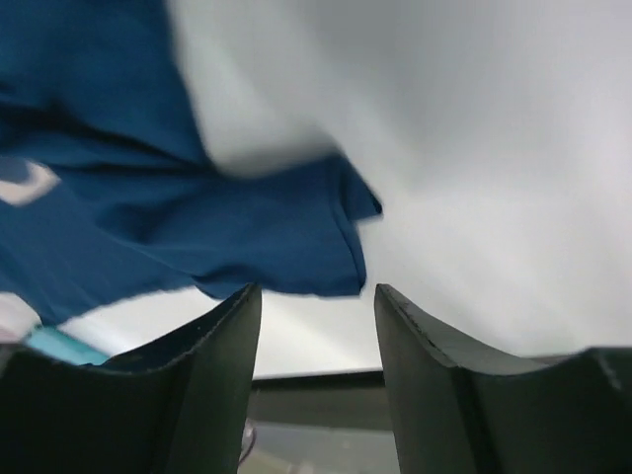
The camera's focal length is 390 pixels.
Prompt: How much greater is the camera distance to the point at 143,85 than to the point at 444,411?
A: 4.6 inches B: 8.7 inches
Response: A

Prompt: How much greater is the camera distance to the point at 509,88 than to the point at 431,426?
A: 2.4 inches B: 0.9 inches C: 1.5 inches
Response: A

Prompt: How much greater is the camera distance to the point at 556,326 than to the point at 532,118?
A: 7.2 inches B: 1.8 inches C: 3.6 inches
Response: C

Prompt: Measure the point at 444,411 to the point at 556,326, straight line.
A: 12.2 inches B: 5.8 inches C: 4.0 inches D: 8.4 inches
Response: D

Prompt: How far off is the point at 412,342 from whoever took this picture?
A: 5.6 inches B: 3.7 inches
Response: B

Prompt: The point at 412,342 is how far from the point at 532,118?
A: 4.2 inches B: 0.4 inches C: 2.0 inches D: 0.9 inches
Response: A

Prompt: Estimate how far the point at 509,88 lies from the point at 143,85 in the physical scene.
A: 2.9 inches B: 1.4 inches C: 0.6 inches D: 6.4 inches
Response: D

